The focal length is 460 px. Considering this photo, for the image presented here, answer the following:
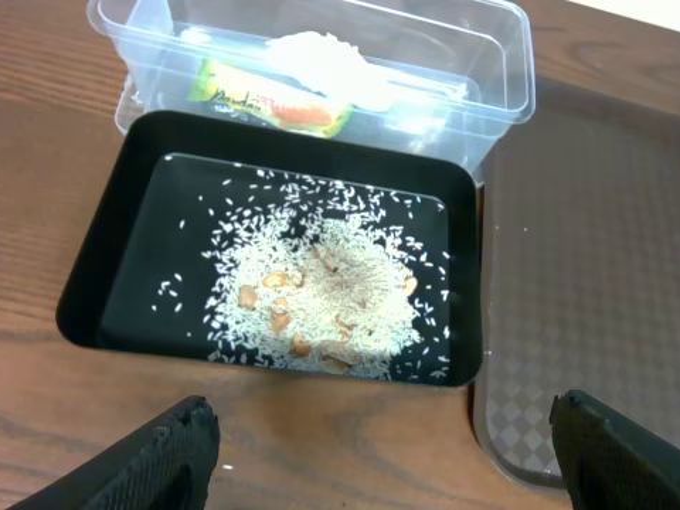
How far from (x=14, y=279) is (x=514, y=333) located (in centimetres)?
36.8

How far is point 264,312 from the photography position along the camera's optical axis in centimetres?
34.1

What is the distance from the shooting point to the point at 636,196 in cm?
44.3

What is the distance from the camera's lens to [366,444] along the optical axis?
0.314 m

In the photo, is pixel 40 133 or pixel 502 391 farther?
pixel 40 133

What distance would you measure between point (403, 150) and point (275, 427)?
0.238m

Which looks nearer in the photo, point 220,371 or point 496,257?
point 220,371

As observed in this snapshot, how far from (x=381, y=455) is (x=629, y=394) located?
0.684 ft

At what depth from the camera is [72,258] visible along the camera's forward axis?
1.137 ft

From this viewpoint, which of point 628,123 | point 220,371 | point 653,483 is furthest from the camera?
point 628,123

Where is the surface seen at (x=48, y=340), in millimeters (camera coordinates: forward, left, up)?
(320, 192, -57)

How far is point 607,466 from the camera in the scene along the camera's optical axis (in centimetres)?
6.8

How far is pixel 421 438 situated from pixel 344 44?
0.337 m

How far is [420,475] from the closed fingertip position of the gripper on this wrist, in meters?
0.249

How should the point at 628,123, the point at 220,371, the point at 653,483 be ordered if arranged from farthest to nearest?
the point at 628,123
the point at 220,371
the point at 653,483

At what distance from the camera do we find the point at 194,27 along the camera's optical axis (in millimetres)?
445

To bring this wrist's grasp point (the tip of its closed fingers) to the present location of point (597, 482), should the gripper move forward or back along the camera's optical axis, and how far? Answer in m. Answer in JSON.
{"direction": "back", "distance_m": 0.024}

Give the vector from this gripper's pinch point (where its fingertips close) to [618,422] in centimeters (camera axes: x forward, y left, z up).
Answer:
(-2.4, -3.8, 0.6)

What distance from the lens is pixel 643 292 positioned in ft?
1.289

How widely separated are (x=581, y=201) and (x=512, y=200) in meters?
0.076

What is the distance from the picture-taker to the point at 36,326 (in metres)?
0.323

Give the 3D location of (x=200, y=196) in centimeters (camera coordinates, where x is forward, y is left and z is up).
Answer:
(37.9, 11.1, 4.7)

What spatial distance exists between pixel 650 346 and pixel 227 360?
0.346 metres

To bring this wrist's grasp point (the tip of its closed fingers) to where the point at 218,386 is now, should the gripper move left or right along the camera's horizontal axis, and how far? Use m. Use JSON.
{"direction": "left", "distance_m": 0.089}

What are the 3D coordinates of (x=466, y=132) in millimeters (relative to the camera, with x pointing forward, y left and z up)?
(351, -99, 95)

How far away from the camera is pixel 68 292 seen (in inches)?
11.43
